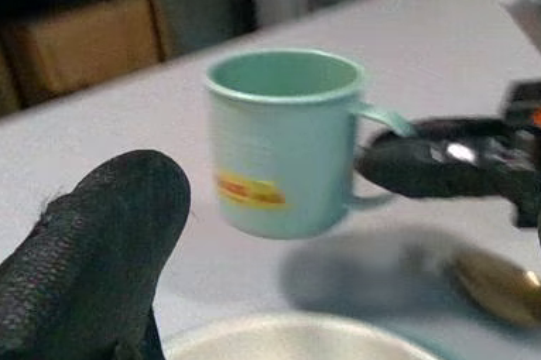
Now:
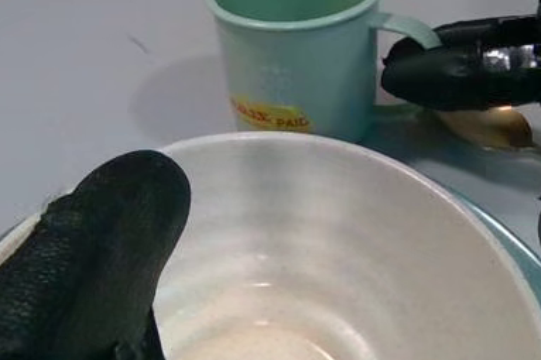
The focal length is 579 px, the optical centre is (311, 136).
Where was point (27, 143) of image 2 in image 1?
hidden
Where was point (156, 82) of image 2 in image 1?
[192, 246]
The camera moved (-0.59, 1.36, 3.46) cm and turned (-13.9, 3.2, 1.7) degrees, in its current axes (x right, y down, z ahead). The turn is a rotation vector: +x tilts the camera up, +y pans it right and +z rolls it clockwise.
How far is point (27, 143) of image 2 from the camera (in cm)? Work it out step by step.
Match in image 1: hidden, so can't triangulate
Depth by eye: about 29.5 cm
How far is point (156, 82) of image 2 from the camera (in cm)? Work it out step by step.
Match in image 1: (192, 246)
Lens distortion: small
Corrected for the turn = (192, 246) rotated by (13.9, -3.2, -1.7) degrees = (161, 109)
Disparity in y = 109 - 82 = 27 px
Pixels from centre = 109 - 136 = -27 px
Depth = (focal length * move down - pixels from centre * move ahead) / disparity = (579 * 1.36 - (-27) * 3.46) / 27 = (787.44 - (-93.42)) / 27 = 880.86 / 27 = 32.6 cm
